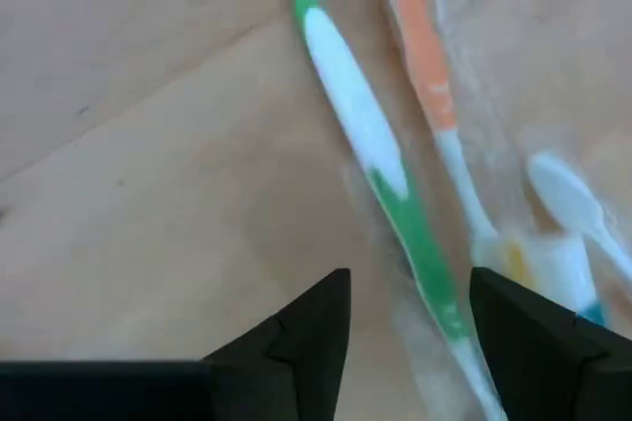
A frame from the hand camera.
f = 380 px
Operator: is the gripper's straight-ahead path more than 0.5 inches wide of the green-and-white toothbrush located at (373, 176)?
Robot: Yes
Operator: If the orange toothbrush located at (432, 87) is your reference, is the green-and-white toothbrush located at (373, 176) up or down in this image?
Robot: Down
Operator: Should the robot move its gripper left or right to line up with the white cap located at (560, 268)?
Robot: Right
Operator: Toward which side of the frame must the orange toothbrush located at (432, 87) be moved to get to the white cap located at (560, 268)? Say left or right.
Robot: Right
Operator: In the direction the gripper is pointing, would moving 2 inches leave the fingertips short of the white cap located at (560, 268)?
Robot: No
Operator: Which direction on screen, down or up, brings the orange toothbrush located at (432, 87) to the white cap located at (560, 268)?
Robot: Down
